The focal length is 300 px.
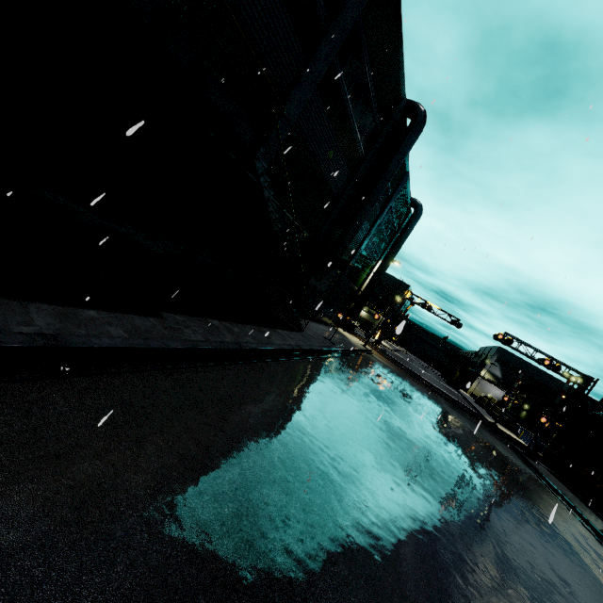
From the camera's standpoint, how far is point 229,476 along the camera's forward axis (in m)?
4.40

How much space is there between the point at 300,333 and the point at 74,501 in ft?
47.3

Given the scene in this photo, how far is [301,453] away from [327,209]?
14.8 m

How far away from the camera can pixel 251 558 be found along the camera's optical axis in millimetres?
3443

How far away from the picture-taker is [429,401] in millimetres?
24188

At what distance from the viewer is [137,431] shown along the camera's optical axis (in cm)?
416

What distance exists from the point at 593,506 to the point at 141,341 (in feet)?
103

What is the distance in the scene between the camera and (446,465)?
36.1 feet

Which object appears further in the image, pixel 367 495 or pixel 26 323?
pixel 367 495

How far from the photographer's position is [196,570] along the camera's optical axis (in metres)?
3.00

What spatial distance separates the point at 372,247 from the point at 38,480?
2879cm

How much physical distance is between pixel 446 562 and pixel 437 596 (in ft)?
3.71

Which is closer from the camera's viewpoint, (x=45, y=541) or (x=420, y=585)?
(x=45, y=541)

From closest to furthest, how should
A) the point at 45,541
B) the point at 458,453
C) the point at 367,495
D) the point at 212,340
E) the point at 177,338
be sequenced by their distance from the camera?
the point at 45,541 → the point at 367,495 → the point at 177,338 → the point at 212,340 → the point at 458,453

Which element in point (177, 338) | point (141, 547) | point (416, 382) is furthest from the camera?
point (416, 382)

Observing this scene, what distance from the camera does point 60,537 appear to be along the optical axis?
8.57ft

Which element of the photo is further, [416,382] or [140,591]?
[416,382]

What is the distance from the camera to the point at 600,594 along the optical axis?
27.3 feet

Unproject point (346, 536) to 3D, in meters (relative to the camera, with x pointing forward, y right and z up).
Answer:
(4.66, 0.69, -3.63)

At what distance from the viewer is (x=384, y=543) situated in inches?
199

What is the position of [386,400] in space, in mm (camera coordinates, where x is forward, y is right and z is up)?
(15320, 4333, -5051)

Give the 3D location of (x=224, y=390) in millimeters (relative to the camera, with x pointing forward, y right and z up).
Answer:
(6648, -1693, -1963)

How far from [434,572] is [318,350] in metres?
11.3
